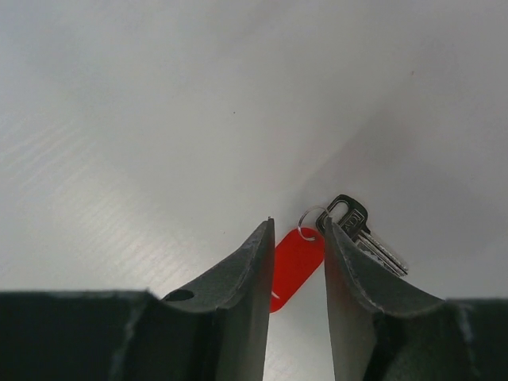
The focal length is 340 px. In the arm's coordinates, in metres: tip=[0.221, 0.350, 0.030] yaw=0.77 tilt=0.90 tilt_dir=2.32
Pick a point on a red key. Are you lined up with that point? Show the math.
Red key: at (294, 266)
Spot straight below the gripper: (297, 224)
Error right in the picture ≈ -0.002 m
Error up in the picture ≈ -0.021 m
Picture right, in the arm's axes = (cos(yaw), sin(yaw)) = (cos(0.77), sin(0.77)) = (0.718, 0.696)
Picture up, in the arm's axes = (-sin(yaw), cos(yaw)) = (-0.696, 0.718)
Move = error right * picture right + error up * picture up = -0.002 * (0.718, 0.696) + (-0.021) * (-0.696, 0.718) = (0.013, -0.016) m
Goal = tip + move = (0.221, 0.350) + (0.013, -0.016) = (0.234, 0.334) m
Length of the move = sqrt(0.013^2 + (-0.016)^2) = 0.021 m
Lined up (within 0.02 m)? 0.021 >= 0.02, so no
